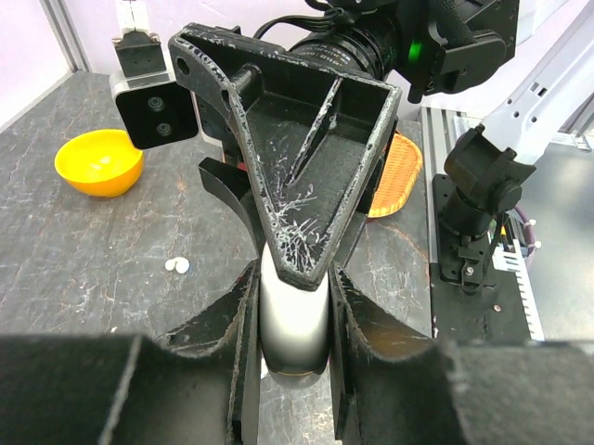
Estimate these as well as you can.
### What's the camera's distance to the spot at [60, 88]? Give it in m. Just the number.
0.694

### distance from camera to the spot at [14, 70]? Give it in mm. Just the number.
643

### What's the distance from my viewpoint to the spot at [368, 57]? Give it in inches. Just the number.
7.7

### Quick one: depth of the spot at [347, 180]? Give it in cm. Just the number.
12.8

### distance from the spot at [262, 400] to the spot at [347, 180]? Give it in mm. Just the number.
305

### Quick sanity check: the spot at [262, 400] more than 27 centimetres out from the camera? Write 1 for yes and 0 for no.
1

